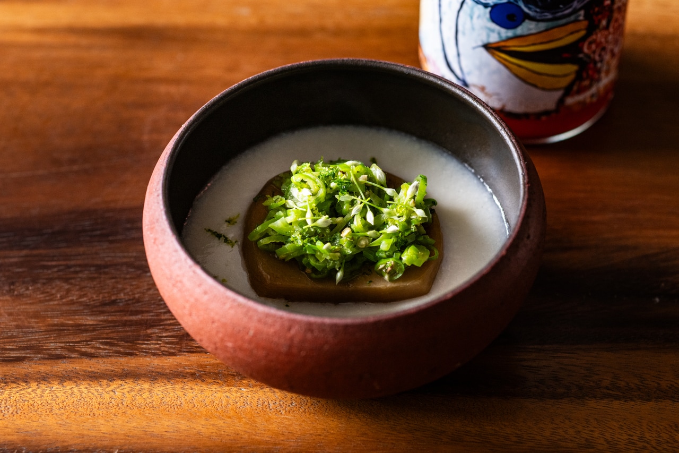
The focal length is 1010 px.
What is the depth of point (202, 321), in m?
0.36
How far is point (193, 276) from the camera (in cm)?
36.2
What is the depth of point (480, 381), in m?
0.41
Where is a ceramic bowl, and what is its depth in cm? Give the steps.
Position in the image: (360, 336)
Edges: (143, 228), (542, 233)
Size in the image = √((542 − 143)² + (233 − 228)²) = 399 px
Physical size ≈ 14.6 cm
Distance = focal length × physical size / size in the image = 1010 × 14.6 / 399 = 37.0 cm
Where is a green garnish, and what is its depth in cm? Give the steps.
Position in the image: (347, 220)
Edges: (267, 215), (429, 222)
Size in the image = √((429 − 267)² + (222 − 215)²) = 162 px
Physical size ≈ 6.4 cm
Distance = focal length × physical size / size in the image = 1010 × 6.4 / 162 = 39.9 cm
